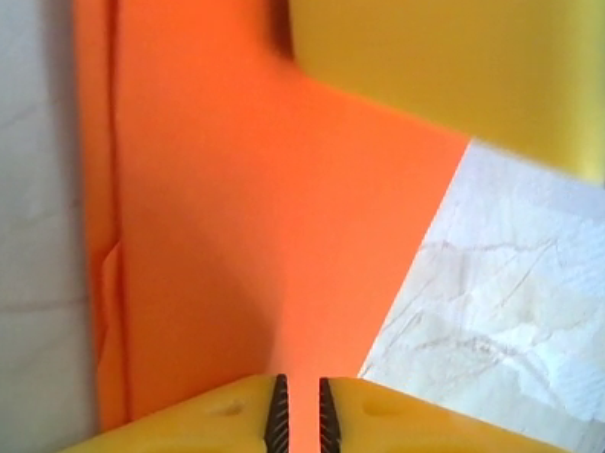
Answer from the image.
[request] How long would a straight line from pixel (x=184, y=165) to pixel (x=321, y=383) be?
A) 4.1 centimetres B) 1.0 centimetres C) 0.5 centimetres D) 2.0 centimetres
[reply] A) 4.1 centimetres
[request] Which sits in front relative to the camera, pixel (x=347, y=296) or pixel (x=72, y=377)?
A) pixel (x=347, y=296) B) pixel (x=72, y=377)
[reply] B) pixel (x=72, y=377)
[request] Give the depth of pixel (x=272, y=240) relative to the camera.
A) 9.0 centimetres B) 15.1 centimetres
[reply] A) 9.0 centimetres
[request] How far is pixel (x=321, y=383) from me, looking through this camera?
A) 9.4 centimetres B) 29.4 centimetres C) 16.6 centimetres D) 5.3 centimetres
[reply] A) 9.4 centimetres
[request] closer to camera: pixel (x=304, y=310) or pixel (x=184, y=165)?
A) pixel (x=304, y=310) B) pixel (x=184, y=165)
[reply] B) pixel (x=184, y=165)
